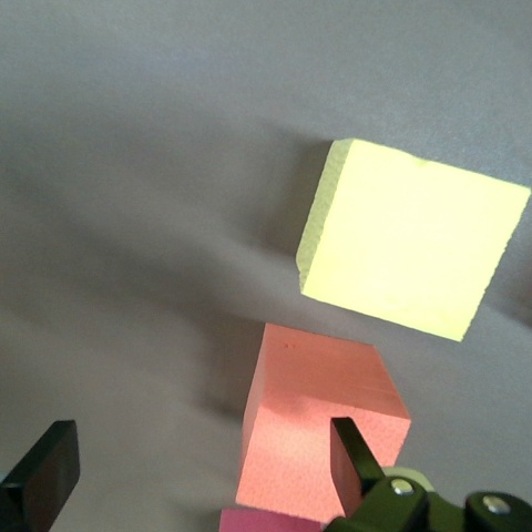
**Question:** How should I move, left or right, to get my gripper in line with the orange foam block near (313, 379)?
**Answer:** right

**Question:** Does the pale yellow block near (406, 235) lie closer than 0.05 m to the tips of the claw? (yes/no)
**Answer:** No

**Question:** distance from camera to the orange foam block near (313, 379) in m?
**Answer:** 0.184

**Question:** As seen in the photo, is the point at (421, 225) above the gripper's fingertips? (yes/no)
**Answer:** Yes

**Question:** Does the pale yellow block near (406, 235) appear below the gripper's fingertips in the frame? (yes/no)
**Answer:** No

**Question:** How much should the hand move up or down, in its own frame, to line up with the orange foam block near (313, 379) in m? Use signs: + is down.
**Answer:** -0.009

